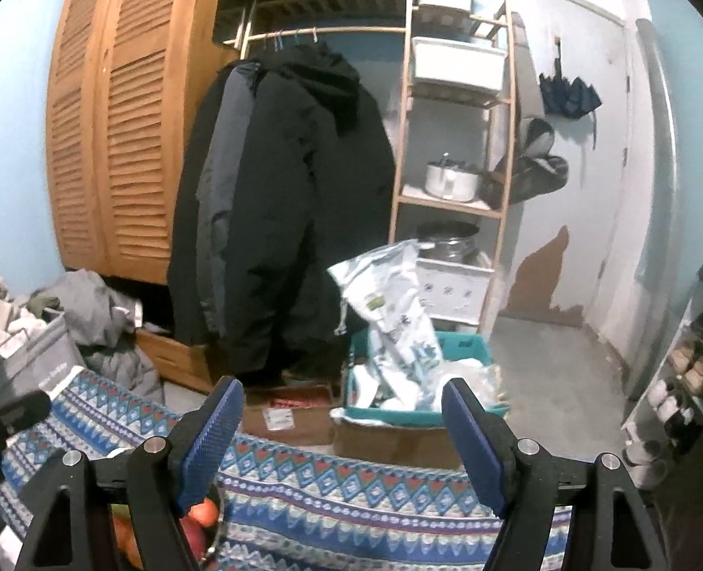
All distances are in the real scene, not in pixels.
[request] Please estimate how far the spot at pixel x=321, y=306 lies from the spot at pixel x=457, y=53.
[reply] Close to 684 millimetres.
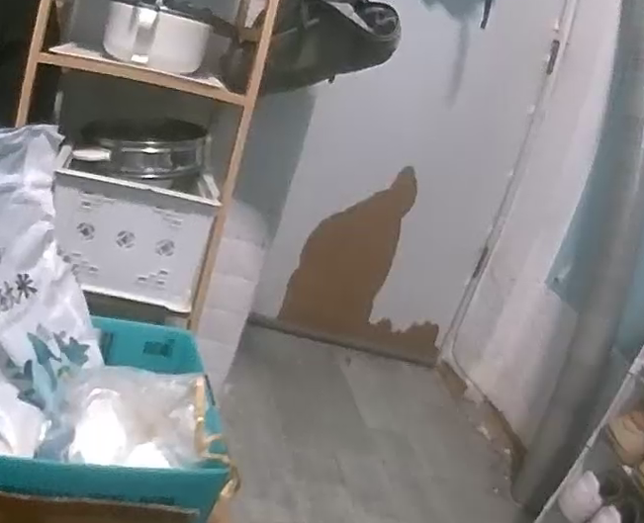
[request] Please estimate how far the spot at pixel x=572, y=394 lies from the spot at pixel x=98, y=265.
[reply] Close to 1173 millimetres.
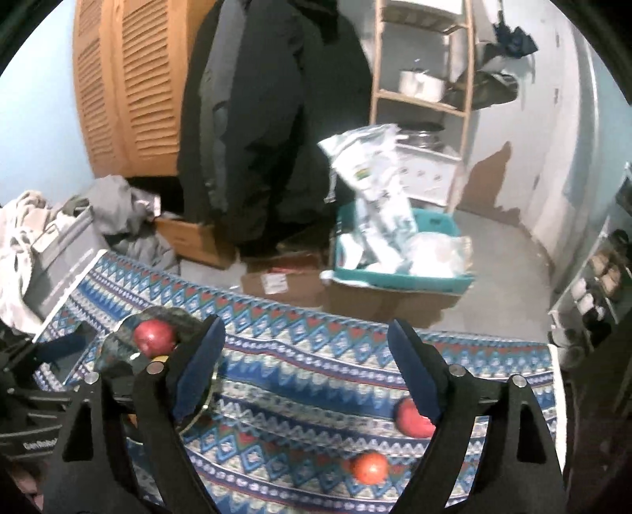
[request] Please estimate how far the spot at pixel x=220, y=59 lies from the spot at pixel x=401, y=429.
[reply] Close to 787 millimetres.
